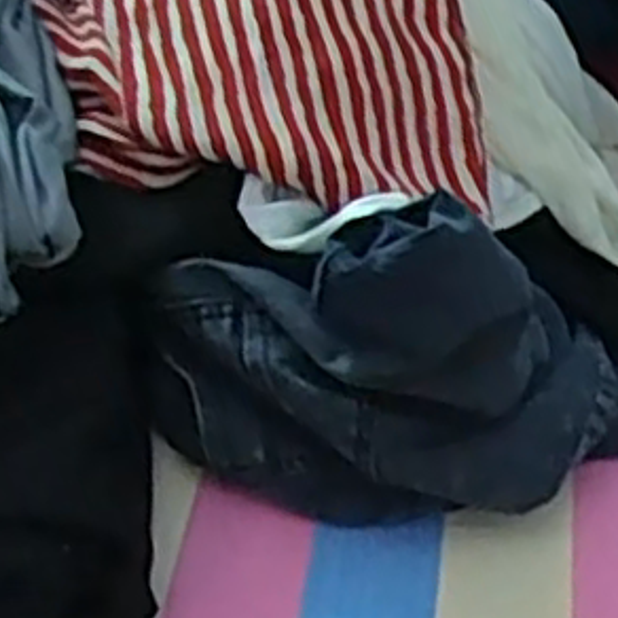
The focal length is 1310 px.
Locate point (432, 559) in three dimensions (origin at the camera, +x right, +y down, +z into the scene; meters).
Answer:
(0.053, 0.107, 0.554)

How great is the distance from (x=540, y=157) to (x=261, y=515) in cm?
23.0

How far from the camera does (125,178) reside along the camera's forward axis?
1.951 feet

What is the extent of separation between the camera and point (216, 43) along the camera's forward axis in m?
0.592

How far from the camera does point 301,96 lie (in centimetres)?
58.3

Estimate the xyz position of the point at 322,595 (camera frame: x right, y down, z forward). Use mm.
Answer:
(6, 120, 541)

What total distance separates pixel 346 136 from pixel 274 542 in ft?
0.580

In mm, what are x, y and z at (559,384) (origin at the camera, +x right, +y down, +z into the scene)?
(109, 33, 579)

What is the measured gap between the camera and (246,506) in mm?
563

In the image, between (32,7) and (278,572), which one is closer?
(278,572)

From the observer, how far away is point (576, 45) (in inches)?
28.81

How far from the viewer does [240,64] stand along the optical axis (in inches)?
22.85

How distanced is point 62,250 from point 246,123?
99mm

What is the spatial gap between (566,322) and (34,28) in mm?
291

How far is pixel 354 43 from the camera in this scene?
60.1 centimetres

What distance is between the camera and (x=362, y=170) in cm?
56.5

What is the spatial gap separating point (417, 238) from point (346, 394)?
0.074 metres

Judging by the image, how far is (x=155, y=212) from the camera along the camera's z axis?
1.909 ft

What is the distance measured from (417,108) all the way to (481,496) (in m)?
0.176
